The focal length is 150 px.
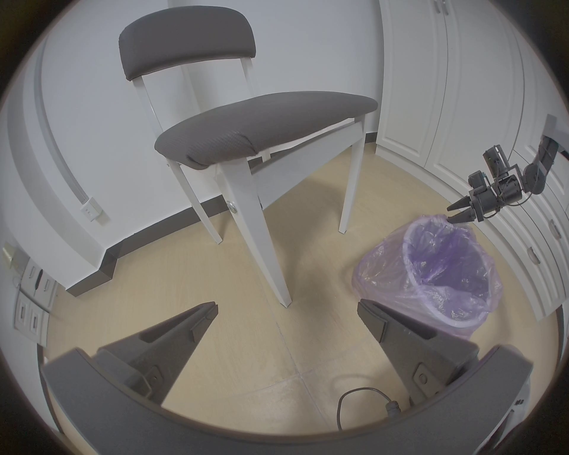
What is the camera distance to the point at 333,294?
16.48 inches

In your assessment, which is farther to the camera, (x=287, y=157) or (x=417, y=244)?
(x=417, y=244)

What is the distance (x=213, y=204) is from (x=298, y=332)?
0.625m

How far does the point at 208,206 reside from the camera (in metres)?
0.672

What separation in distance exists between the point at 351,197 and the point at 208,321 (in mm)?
458

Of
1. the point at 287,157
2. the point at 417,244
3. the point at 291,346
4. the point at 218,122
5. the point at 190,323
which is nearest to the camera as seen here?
the point at 190,323

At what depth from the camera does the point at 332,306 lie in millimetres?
396

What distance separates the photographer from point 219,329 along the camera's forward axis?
380 millimetres

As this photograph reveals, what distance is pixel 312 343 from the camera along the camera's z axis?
0.337 m

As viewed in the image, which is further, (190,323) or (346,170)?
(346,170)

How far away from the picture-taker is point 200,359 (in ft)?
1.050

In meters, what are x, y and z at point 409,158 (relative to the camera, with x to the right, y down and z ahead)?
(0.769, -0.439, 0.733)

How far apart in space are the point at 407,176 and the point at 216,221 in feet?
3.722

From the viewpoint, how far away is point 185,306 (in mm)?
433

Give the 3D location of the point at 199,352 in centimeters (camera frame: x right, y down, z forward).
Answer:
(-24.6, 35.8, 33.4)

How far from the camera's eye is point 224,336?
36.6cm

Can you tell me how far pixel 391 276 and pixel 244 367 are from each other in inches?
16.15

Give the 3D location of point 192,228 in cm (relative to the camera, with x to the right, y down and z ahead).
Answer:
(-45.0, -0.3, 68.2)

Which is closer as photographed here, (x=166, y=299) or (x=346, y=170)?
(x=166, y=299)

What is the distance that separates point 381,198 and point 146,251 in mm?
1213

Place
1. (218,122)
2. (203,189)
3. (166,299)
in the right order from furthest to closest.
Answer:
(203,189), (166,299), (218,122)

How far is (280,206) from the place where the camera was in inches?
27.53

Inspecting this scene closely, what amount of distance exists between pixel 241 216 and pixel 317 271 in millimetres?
388
